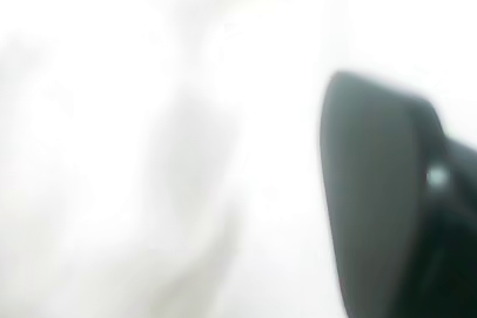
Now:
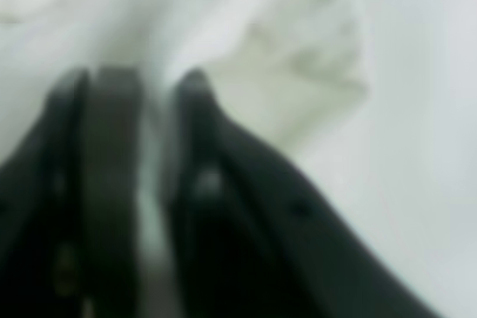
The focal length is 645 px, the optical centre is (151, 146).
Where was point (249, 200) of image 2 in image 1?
on the gripper
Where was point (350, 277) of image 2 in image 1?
on the gripper
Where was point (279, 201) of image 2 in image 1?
on the gripper
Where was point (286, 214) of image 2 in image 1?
on the gripper
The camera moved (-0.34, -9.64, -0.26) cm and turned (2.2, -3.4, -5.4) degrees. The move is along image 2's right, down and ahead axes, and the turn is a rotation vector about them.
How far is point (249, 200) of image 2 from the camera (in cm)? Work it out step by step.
In image 1: it moves with the camera, so can't triangulate
Estimated depth ≈ 8.8 cm
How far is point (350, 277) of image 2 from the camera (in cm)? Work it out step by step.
In image 1: it moves with the camera, so can't triangulate
Estimated depth ≈ 7.2 cm
